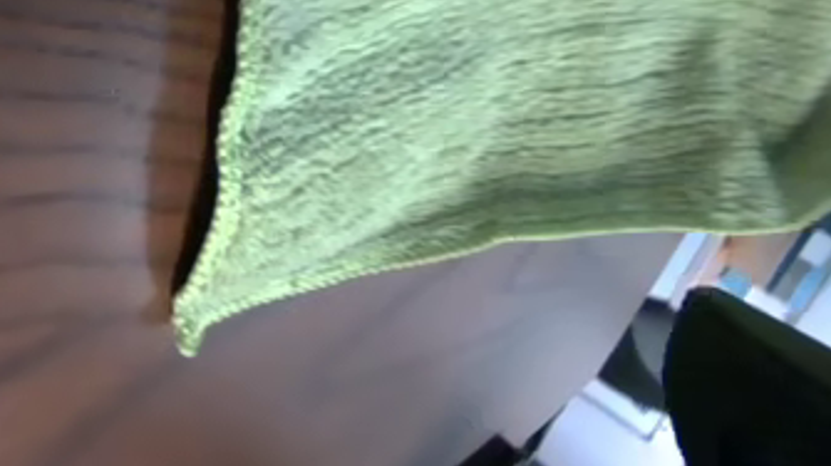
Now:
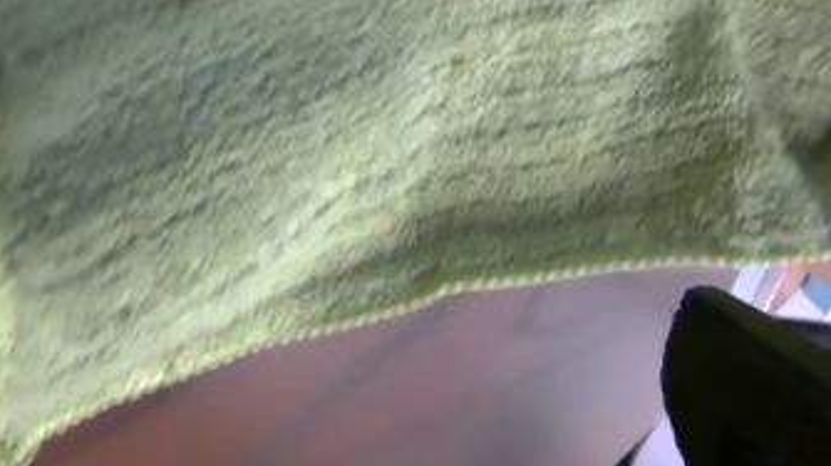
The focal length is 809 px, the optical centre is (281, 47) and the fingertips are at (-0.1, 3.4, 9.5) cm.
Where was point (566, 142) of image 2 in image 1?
[594, 131]
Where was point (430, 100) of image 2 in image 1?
[497, 91]
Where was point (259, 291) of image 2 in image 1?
[367, 228]
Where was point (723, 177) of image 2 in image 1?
[710, 165]
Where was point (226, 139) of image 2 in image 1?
[373, 111]
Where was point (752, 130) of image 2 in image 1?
[735, 131]
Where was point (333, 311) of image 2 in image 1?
[414, 249]
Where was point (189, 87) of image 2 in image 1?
[354, 71]
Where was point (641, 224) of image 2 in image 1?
[646, 198]
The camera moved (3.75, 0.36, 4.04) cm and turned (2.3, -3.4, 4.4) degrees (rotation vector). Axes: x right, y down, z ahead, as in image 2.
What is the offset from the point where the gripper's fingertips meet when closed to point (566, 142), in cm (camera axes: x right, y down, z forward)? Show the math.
Match in image 1: (594, 131)
Lens distortion: small
Without the rotation = (594, 131) rotated by (-2.3, 3.4, -4.4) degrees = (659, 140)
Parallax in x = 659 - 566 = 93 px
Pixels from centre = 659 - 281 = 378 px
Depth = (focal length * move right - pixels from centre * move ahead) / parallax = (809 * 3.75 - 378 * 4.04) / 93 = (3033.75 - 1527.12) / 93 = 1506.63 / 93 = 16.2 cm
Right of the camera = (x - centre x) * depth / focal length = (566 - 281) * 16.2 / 809 = 5.7 cm
Down from the camera = (y - centre y) * depth / focal length = (142 - 47) * 16.2 / 809 = 1.9 cm
Offset = (right, down, depth) - fingertips = (5.7, 1.9, 16.2) - (-0.1, 3.4, 9.5) = (5.8, -1.5, 6.7) cm
If I closed now, would that point be between the fingertips? no
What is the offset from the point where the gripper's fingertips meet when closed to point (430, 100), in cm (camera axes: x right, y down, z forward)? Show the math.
Match in image 1: (497, 91)
Lens distortion: small
Without the rotation = (497, 91) rotated by (-2.3, 3.4, -4.4) degrees = (554, 106)
Parallax in x = 554 - 430 = 124 px
Pixels from centre = 554 - 281 = 273 px
Depth = (focal length * move right - pixels from centre * move ahead) / parallax = (809 * 3.75 - 273 * 4.04) / 124 = (3033.75 - 1102.92) / 124 = 1930.83 / 124 = 15.6 cm
Right of the camera = (x - centre x) * depth / focal length = (430 - 281) * 15.6 / 809 = 2.9 cm
Down from the camera = (y - centre y) * depth / focal length = (100 - 47) * 15.6 / 809 = 1.0 cm
Offset = (right, down, depth) - fingertips = (2.9, 1.0, 15.6) - (-0.1, 3.4, 9.5) = (3.0, -2.4, 6.1) cm
If I closed now, would that point be between the fingertips? no
